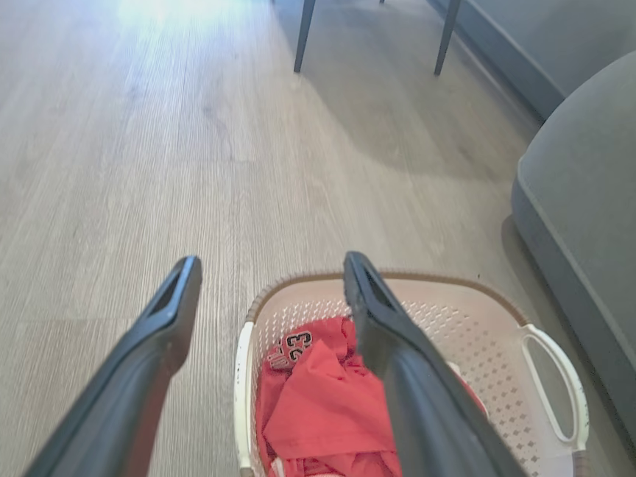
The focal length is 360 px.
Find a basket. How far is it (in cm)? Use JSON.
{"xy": [481, 335], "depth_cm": 41.1}
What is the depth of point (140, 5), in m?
1.100
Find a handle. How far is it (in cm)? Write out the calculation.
Pixel: (534, 335)
Edge pixels: (539, 393), (578, 377)
Size in the image = √((578 - 539)² + (393 - 377)²) = 42 px
Physical size ≈ 4.0 cm
Distance = focal length · physical size / size in the image = 360 · 4.0 / 42 = 34.3 cm
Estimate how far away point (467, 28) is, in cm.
108.8
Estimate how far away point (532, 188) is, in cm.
53.8
